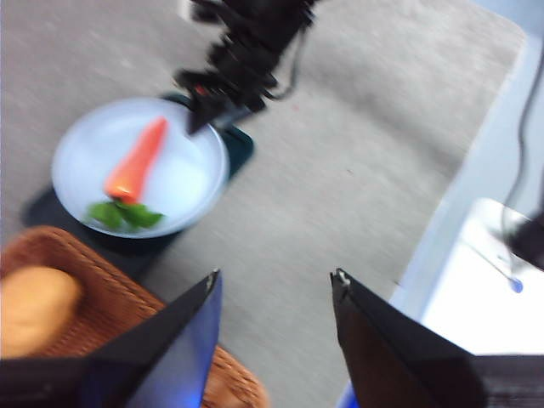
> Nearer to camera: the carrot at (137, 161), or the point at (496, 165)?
It's the carrot at (137, 161).
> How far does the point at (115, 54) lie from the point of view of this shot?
Looks like 59.6 cm.
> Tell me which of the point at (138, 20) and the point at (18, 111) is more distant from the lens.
The point at (138, 20), it's more distant.
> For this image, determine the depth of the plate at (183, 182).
Its depth is about 49.8 cm.
